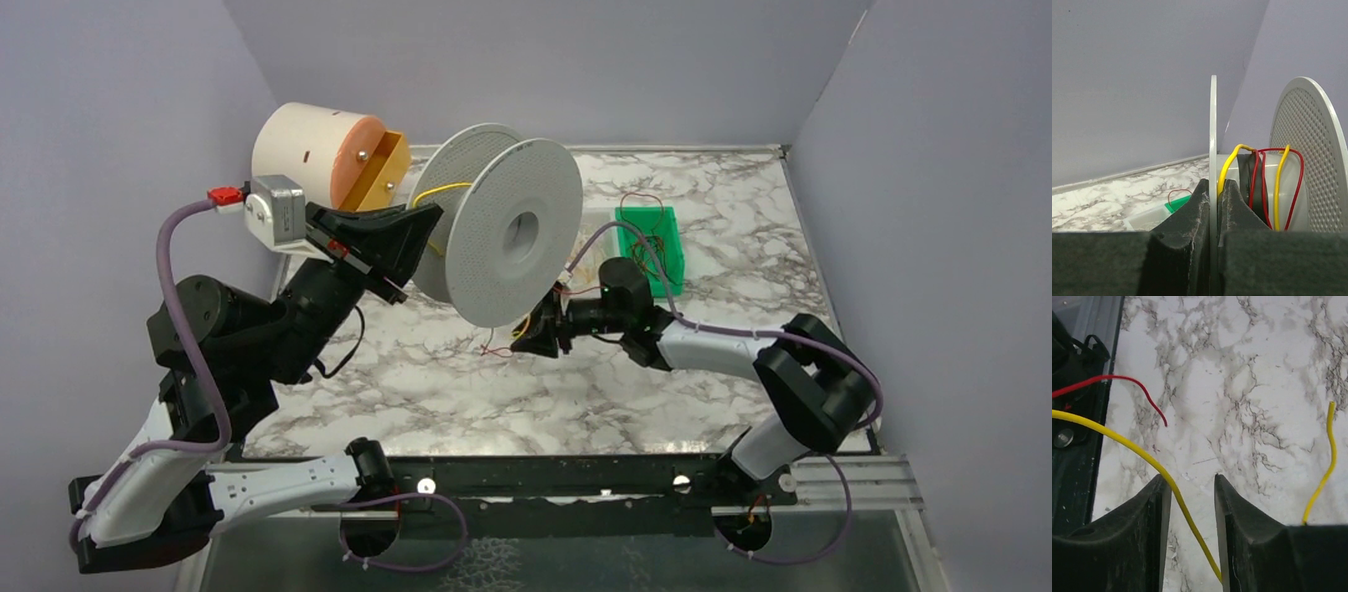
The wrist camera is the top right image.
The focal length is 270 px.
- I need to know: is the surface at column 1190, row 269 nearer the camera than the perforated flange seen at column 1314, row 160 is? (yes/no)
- yes
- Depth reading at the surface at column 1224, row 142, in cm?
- 121.8 cm
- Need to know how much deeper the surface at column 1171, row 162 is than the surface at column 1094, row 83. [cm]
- 34.8 cm
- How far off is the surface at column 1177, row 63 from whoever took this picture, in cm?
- 83.5 cm
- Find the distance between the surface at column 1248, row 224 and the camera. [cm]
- 8.1 cm
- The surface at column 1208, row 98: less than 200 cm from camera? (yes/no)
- yes
